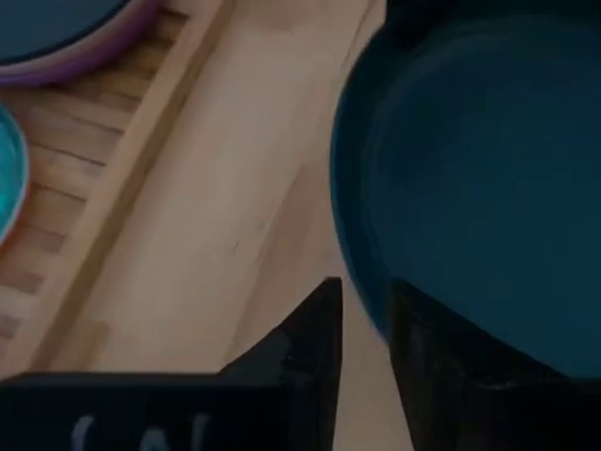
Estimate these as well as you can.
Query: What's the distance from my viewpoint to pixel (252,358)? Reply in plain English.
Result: From the lens, pixel (252,358) is about 65 millimetres away.
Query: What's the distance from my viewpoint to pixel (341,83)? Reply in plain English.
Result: From the lens, pixel (341,83) is about 296 millimetres away.
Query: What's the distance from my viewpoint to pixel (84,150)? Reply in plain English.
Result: From the lens, pixel (84,150) is about 283 millimetres away.
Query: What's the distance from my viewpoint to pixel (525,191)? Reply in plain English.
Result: From the lens, pixel (525,191) is about 173 millimetres away.
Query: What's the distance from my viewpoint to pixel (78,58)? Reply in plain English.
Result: From the lens, pixel (78,58) is about 283 millimetres away.
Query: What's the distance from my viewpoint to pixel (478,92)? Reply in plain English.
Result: From the lens, pixel (478,92) is about 180 millimetres away.
